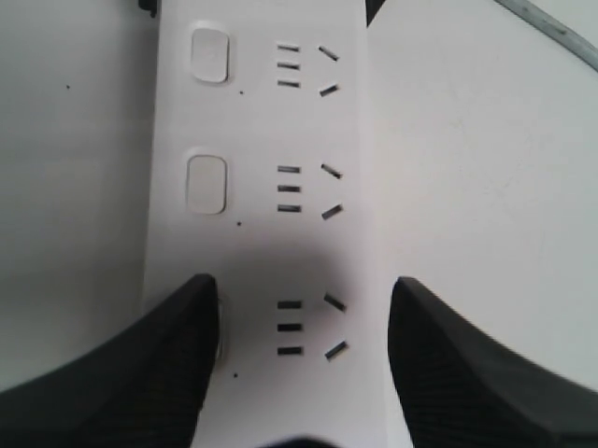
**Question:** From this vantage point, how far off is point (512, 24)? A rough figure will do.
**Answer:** Approximately 22 centimeters.

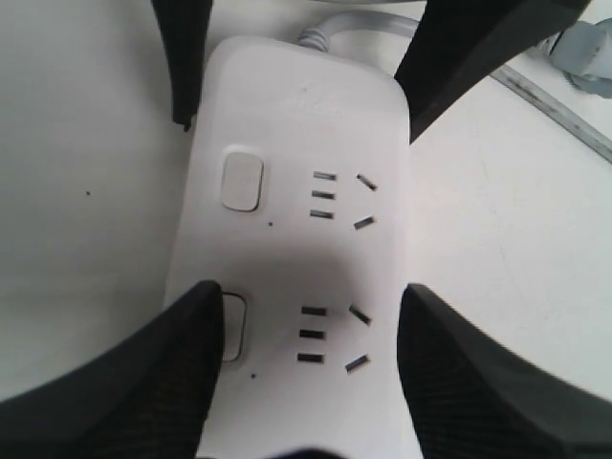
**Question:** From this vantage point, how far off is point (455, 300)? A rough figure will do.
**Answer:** Approximately 18 centimeters.

